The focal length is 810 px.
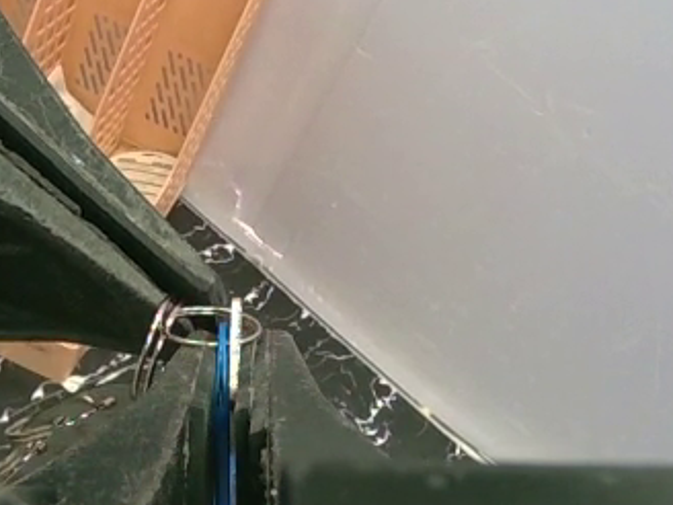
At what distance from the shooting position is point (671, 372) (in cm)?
67.6

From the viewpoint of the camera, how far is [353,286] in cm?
80.4

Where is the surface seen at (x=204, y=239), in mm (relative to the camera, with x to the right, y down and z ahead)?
(-135, -14, 813)

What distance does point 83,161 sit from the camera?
150 mm

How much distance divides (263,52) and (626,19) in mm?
332

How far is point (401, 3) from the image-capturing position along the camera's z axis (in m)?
0.698

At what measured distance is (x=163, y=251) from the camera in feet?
0.502

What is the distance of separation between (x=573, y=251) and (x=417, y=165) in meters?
0.154

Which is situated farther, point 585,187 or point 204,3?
point 204,3

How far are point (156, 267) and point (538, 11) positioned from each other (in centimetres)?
56.2

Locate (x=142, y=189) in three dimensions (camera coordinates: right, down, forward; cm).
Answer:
(-18.3, -5.9, 75.2)

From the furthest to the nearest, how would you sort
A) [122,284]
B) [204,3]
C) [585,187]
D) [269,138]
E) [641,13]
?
1. [269,138]
2. [204,3]
3. [585,187]
4. [641,13]
5. [122,284]

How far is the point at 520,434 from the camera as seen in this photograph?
2.496 ft

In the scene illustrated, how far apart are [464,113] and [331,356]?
0.255 metres

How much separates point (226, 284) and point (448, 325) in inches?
8.42

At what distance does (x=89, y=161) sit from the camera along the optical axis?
0.151 meters

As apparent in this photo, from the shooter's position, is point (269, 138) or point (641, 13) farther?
point (269, 138)

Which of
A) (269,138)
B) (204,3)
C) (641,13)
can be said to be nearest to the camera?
(641,13)

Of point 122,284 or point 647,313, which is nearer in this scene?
point 122,284

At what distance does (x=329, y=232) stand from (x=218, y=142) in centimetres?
15.5

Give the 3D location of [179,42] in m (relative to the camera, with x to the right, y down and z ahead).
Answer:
(-0.152, -0.203, 0.771)

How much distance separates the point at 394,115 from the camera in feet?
2.398

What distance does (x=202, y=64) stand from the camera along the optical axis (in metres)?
0.781
